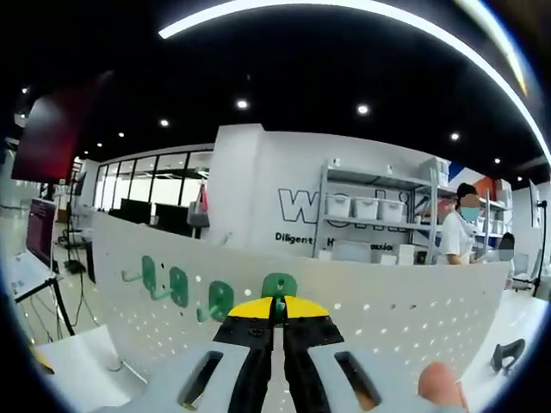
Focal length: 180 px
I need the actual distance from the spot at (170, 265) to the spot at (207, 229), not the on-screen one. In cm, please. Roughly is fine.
252 centimeters

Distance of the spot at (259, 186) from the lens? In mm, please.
2721 millimeters

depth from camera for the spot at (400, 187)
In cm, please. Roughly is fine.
221 centimeters

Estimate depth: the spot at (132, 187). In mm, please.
3636 millimeters

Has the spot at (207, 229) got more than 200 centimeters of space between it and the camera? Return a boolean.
true

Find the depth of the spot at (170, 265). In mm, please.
161 millimeters

